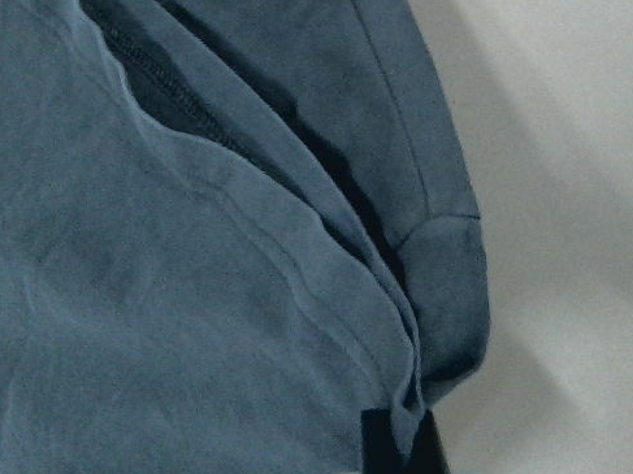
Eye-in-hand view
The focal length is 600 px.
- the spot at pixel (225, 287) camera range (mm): 215
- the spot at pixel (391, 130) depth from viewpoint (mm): 194
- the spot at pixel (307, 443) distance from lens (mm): 201
